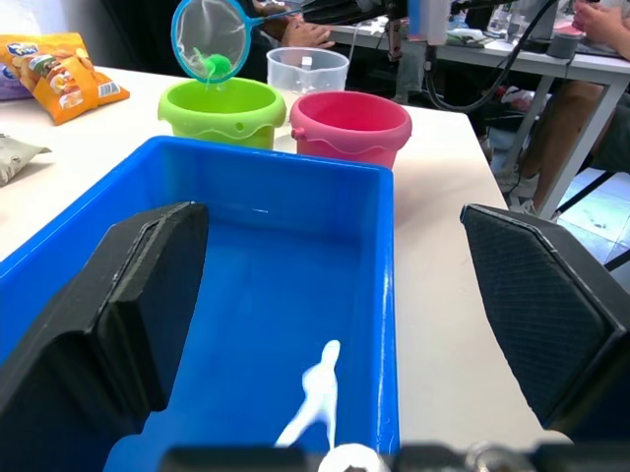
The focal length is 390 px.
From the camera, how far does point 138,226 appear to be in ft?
0.232

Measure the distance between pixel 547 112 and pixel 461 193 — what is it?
3.949 ft

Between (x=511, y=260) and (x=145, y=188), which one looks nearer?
(x=511, y=260)

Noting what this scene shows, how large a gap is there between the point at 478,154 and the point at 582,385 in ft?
1.683

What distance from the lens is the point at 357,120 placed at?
1.339 feet

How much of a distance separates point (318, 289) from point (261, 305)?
4.2 centimetres

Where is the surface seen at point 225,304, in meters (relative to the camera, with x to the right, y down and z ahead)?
(-0.058, 0.046, 0.256)

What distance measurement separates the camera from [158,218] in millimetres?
74

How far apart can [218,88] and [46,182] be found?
0.201m

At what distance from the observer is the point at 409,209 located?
39.6cm

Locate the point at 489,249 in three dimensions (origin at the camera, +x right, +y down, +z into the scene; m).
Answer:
(0.040, 0.003, 0.086)

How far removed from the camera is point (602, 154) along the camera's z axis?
47.18 inches

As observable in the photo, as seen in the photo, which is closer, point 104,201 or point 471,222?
point 471,222

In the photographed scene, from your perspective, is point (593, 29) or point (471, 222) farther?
point (593, 29)

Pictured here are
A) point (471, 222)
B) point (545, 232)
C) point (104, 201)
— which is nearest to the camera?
point (545, 232)

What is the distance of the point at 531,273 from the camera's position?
0.070m

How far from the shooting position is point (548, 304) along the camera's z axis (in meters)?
0.065

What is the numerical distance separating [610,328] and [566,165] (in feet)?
4.548

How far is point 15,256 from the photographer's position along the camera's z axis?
18.9cm

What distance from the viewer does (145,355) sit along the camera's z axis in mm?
62

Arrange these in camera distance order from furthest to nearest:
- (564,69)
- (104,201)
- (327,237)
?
1. (564,69)
2. (327,237)
3. (104,201)

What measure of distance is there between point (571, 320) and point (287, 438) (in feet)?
0.525

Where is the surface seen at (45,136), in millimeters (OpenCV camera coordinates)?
(-335, -125, 478)
